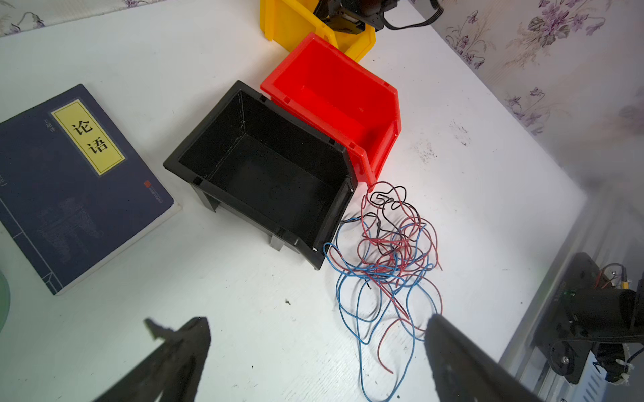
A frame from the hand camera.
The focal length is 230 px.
Q: Planning a pinch grasp on the black plastic bin at 260,162: how wide is it, in cm?
A: Around 11.8 centimeters
Q: I want to know how far the black plastic bin at 260,162 is from the camera. (in cm)
A: Around 30.6 centimeters
Q: I'd like the real length of the black plastic bin at 260,162, please. (in cm)
A: Around 17.7 centimeters
Q: Tell me how far it is between the red plastic bin at 320,85 and the black plastic bin at 260,162. (in cm)
A: Around 14.8 centimeters
Q: Which is farther out, the dark blue book at 84,198 or the red plastic bin at 320,85?
A: The red plastic bin
